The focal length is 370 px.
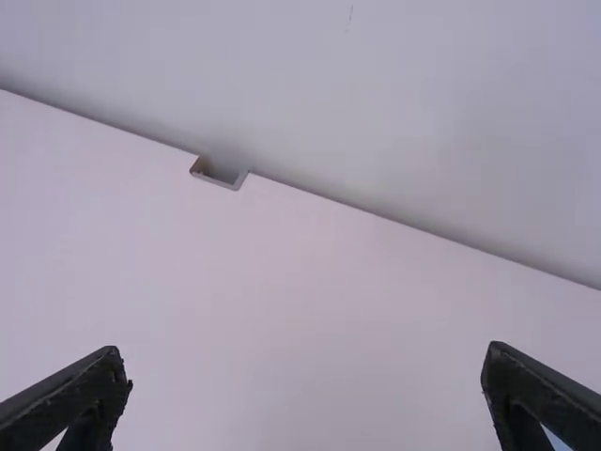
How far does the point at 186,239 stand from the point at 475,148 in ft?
0.97

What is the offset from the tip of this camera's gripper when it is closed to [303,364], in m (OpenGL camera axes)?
(0.001, -0.085, -0.233)

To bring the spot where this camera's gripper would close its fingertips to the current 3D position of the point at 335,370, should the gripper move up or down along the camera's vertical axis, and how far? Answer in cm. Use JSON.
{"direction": "down", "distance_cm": 9.1}

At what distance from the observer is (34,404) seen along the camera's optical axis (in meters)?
0.07

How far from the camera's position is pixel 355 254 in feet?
1.29

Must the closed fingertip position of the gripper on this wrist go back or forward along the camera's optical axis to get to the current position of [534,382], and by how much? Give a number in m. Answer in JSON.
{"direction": "back", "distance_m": 0.021}

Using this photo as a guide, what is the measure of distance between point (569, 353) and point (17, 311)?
0.52 metres

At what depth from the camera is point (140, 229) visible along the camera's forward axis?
386mm

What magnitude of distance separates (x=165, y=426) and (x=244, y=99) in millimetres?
313

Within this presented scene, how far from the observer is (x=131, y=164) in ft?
1.41

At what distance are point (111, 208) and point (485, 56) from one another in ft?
1.25

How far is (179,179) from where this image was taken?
424 mm

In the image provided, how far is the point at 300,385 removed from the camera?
0.32 metres

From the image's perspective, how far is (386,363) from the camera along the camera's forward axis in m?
0.34

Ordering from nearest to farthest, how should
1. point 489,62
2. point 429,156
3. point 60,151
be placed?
point 489,62 < point 429,156 < point 60,151

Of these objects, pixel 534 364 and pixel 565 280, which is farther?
pixel 565 280

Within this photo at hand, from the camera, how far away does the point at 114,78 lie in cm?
42.7

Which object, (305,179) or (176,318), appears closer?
(176,318)

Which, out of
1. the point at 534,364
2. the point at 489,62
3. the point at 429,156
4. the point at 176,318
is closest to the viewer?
the point at 534,364

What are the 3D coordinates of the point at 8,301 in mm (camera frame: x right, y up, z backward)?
(-269, -65, -335)

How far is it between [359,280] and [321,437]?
147 millimetres

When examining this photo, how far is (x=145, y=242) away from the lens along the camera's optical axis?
0.38 metres

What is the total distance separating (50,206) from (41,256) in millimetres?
61

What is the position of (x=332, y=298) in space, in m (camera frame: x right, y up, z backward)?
(0.031, -0.067, -0.364)

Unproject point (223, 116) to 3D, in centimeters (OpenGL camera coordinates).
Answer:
(-8.8, 12.8, -41.6)

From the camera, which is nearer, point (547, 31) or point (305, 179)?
point (547, 31)

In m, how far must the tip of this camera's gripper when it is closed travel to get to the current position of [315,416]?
0.24
